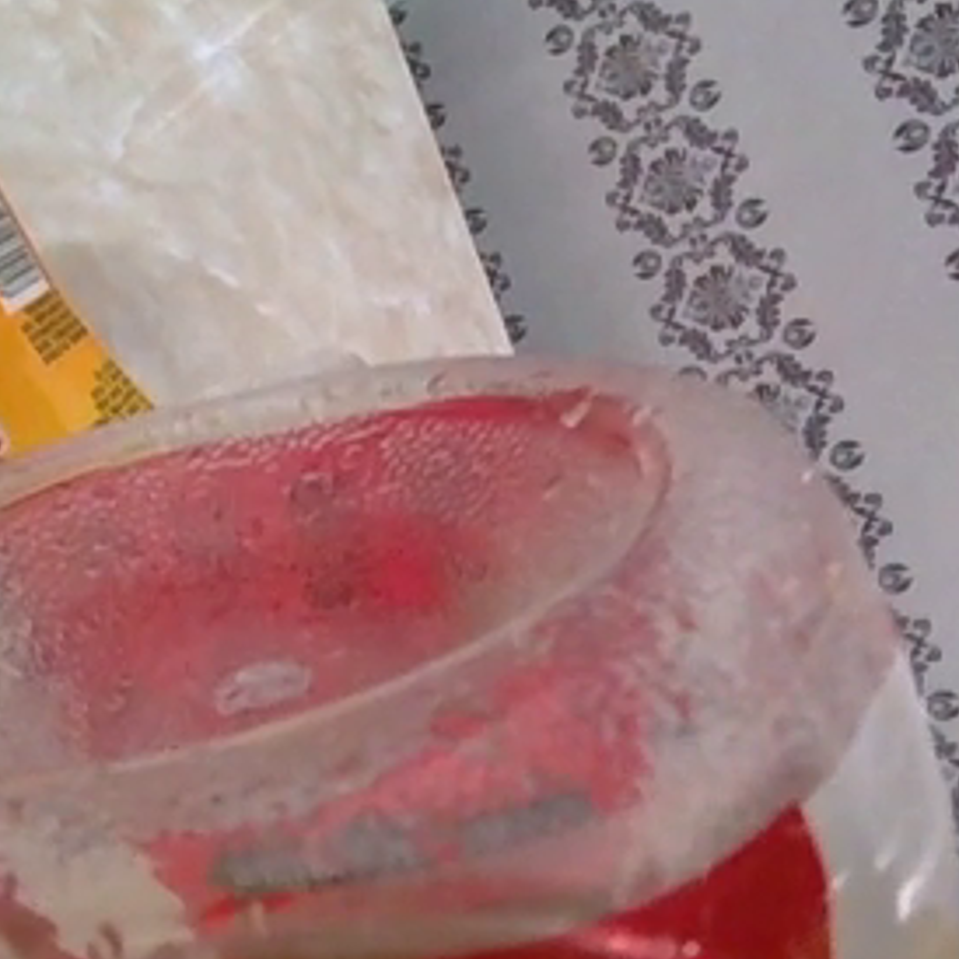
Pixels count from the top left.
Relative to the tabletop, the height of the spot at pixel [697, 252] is 2.7 inches.
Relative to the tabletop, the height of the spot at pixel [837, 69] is 6.2 inches.
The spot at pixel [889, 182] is 6.3 inches above the tabletop.
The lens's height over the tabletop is 11.2 inches.
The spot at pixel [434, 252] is 0.0 inches above the tabletop.
